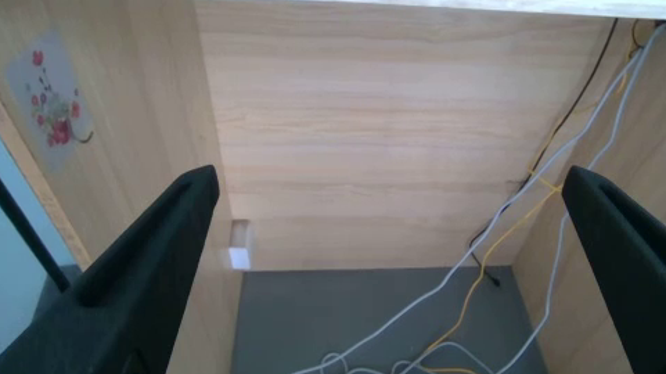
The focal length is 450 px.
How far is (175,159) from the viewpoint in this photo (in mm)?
634

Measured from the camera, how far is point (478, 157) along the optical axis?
966 mm

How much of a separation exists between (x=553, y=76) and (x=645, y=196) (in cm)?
26.2

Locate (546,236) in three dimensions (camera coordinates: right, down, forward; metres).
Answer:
(0.502, 0.118, 1.076)

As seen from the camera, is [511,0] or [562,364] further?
[562,364]

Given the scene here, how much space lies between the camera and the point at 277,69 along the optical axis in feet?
2.621

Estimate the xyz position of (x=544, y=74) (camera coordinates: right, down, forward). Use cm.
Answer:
(38.3, -20.2, 83.3)

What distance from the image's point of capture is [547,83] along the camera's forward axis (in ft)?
2.782

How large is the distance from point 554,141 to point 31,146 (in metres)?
0.903

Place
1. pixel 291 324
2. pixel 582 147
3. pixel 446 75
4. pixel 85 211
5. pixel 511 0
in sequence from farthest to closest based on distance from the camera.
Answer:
pixel 291 324, pixel 582 147, pixel 446 75, pixel 85 211, pixel 511 0

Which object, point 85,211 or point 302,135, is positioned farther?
point 302,135

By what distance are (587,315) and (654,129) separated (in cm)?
40.0

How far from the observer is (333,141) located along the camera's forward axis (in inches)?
36.07

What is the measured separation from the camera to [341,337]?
110.4 centimetres

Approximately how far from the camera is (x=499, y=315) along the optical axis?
1.157 m

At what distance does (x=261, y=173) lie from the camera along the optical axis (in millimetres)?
964

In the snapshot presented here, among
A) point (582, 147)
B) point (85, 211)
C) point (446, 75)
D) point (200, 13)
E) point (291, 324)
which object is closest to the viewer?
point (85, 211)

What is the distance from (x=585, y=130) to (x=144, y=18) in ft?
2.683

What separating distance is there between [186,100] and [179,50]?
7.1 centimetres

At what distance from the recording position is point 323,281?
1.202 metres

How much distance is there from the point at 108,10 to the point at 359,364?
0.886m

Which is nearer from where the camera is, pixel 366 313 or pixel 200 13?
pixel 200 13

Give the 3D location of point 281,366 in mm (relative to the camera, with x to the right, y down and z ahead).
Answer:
(-115, 408, 1056)
